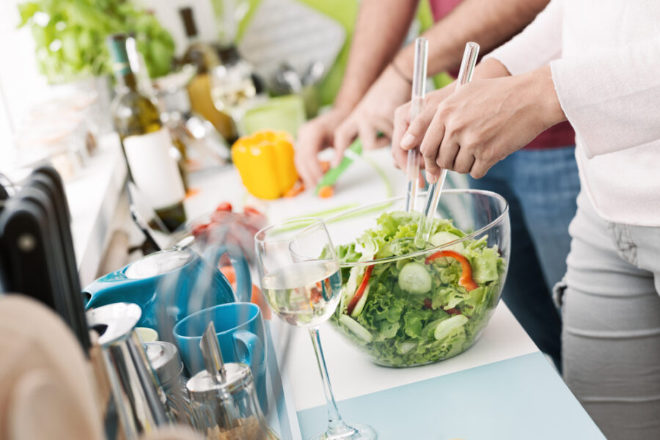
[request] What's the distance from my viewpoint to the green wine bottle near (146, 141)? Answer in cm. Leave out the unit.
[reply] 165.9
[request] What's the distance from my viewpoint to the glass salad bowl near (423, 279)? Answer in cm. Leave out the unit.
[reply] 101.5
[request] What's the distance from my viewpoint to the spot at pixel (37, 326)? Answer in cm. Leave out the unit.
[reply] 66.6
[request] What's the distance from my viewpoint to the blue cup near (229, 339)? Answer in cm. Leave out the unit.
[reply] 97.1
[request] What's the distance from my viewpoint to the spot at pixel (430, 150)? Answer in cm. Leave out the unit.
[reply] 105.7
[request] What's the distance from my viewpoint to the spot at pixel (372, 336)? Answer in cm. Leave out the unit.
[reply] 104.3
